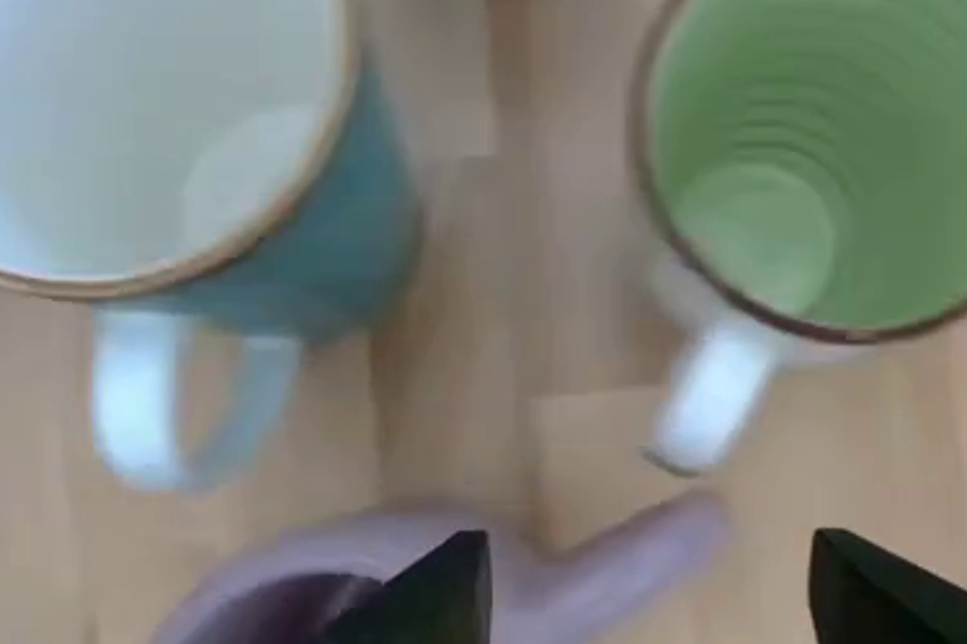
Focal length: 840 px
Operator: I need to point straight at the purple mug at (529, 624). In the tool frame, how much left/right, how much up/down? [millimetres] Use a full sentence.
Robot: The in-plane displacement from the gripper axis to the purple mug at (529, 624) amounts to 21 mm to the left and 36 mm down.
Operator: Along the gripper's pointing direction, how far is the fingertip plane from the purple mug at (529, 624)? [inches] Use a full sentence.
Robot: Along where the gripper points, the separation between its tips and the purple mug at (529, 624) is 1.5 in.
